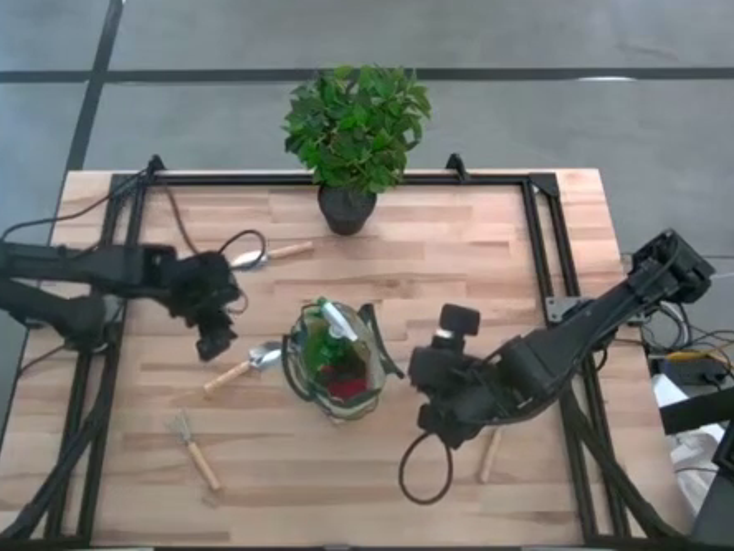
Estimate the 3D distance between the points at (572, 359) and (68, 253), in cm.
66.3
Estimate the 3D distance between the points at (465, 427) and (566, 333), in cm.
16.4
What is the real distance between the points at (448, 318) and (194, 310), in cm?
40.1
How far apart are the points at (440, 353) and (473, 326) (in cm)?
8.8
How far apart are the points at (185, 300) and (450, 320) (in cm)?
40.9
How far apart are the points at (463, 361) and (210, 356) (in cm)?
39.2
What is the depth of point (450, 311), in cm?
76.8
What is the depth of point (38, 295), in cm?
83.6
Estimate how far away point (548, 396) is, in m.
0.610
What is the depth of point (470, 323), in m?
0.777
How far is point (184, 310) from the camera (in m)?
0.846
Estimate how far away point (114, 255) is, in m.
0.749
